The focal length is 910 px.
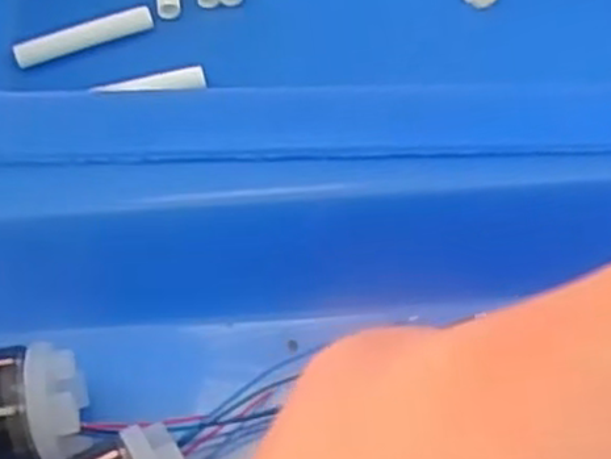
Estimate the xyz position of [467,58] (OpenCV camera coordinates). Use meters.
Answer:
(0.036, -0.038, 0.206)

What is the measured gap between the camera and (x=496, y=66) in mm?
205

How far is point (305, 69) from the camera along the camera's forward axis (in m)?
0.203

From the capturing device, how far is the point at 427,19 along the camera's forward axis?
8.37 inches

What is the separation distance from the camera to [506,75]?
20.4 centimetres

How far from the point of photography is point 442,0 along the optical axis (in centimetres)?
21.5

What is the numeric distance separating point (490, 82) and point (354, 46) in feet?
0.103

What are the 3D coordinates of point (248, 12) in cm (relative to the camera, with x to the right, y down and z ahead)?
(-1.3, -4.9, 21.4)

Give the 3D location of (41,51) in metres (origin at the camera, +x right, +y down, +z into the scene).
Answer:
(-0.056, -0.038, 0.202)

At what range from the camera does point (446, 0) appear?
21.5 cm

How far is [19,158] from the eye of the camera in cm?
15.9

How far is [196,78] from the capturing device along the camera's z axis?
0.651 ft

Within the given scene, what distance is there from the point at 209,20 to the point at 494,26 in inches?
2.54

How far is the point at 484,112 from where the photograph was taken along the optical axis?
19.8 cm

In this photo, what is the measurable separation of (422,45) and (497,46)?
17 mm

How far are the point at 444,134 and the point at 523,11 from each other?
0.042 m
